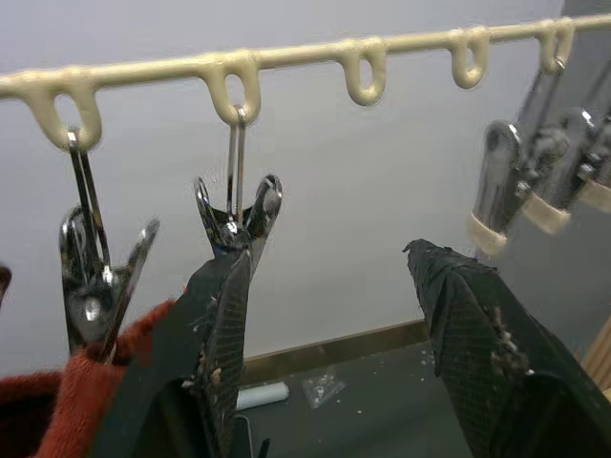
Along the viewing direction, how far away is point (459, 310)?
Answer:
The camera is separated from point (459, 310) by 77 millimetres.
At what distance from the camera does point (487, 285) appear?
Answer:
Point (487, 285) sits 74 millimetres from the camera.
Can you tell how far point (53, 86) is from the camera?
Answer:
Measured from the camera, point (53, 86) is 132 millimetres away.
